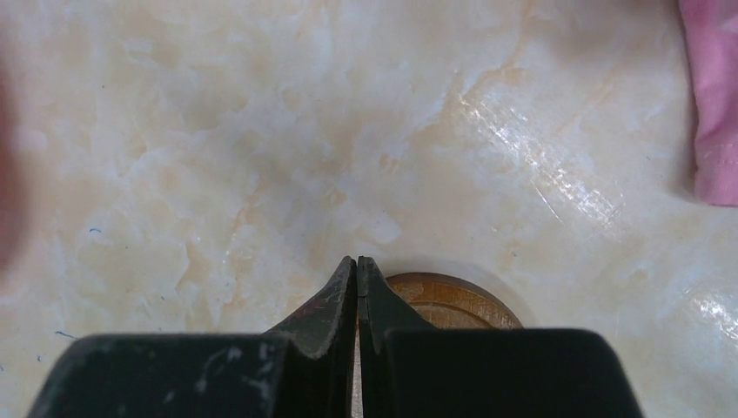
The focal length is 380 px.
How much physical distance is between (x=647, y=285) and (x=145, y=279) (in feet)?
0.799

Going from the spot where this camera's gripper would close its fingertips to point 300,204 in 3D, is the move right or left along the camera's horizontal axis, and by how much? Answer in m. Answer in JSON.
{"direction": "left", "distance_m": 0.028}

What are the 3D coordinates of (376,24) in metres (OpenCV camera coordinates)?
(0.003, -0.080, 0.160)

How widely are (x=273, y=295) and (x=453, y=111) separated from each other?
0.403ft

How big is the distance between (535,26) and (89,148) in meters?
0.216

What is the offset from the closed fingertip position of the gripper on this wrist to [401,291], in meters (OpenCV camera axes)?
(0.018, 0.015, 0.020)

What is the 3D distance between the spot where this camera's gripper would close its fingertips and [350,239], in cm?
3.1

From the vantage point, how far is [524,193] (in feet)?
0.540

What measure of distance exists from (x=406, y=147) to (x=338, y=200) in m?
0.040

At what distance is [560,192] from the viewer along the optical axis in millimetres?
163

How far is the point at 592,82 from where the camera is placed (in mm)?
153

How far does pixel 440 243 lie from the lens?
0.173 meters

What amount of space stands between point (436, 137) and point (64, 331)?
0.229 meters

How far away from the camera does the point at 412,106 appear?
0.164m

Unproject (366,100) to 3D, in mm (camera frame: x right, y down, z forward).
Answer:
(-1, -49, 166)

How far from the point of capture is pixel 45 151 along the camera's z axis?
0.190m

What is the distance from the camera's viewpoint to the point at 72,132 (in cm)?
18.7

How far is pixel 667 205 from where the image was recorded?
0.158 metres

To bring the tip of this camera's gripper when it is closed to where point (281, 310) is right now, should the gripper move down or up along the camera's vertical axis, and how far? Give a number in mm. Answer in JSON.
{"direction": "down", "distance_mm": 29}

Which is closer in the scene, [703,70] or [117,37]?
[703,70]

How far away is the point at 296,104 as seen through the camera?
0.558 ft

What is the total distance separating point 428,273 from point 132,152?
0.156 metres

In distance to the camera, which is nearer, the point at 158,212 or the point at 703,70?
the point at 703,70

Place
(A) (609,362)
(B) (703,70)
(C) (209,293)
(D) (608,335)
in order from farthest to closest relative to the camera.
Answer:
(C) (209,293) > (D) (608,335) > (B) (703,70) > (A) (609,362)

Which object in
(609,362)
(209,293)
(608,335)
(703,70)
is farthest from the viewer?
(209,293)

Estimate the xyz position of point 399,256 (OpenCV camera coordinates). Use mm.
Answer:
(14, 21, 177)
